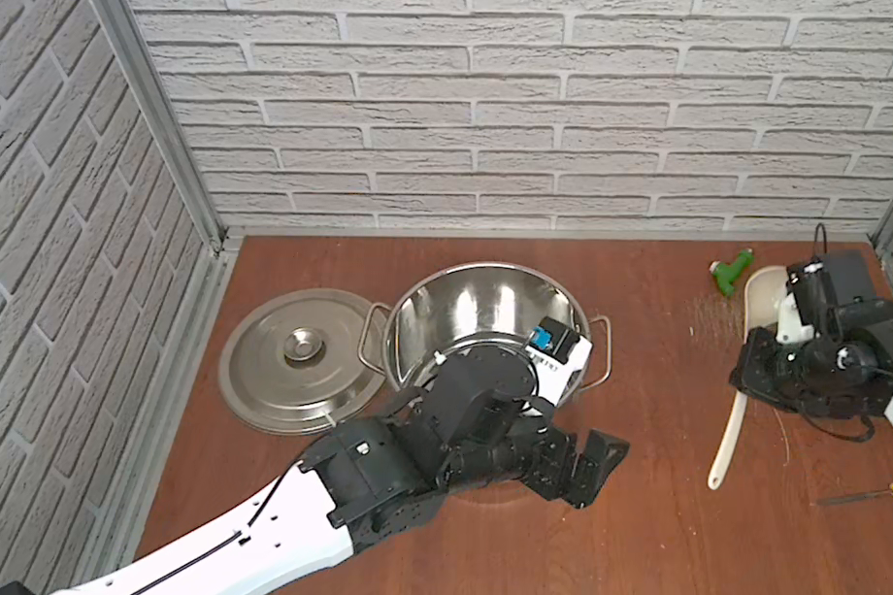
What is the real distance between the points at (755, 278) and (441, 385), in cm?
45.6
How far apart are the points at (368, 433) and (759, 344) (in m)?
0.416
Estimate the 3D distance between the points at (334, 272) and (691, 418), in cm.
61.5
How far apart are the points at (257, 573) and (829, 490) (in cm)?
76.0
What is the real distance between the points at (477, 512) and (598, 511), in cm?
15.9
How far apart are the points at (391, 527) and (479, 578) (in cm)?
41.0
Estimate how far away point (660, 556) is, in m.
0.881
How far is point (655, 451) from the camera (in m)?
0.976
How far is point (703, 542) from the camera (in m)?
0.894
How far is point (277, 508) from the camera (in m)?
0.468
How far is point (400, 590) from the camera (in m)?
0.855
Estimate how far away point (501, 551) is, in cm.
87.4
